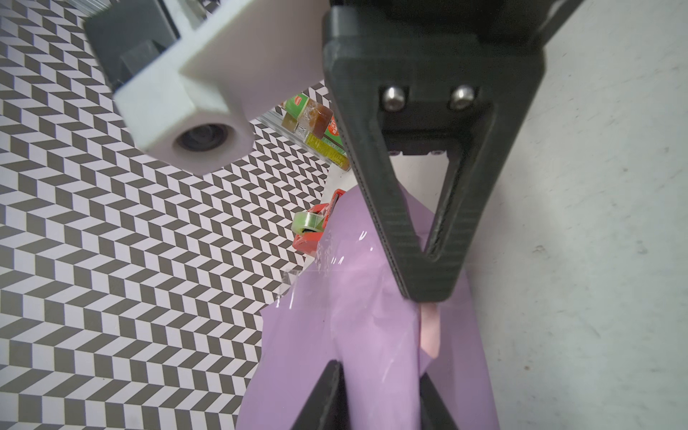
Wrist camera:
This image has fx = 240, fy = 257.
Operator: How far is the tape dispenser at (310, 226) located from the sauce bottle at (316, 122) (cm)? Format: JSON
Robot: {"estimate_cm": 19.3}
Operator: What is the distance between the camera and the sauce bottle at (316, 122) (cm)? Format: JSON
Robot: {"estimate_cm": 41.5}
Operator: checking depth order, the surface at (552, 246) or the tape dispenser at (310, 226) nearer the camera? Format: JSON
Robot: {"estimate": "surface at (552, 246)"}
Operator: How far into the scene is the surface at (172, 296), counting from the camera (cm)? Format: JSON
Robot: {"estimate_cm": 42.1}
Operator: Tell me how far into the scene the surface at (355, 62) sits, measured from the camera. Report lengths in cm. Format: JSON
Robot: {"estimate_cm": 6.0}
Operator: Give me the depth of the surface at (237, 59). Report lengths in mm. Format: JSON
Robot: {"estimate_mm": 82}
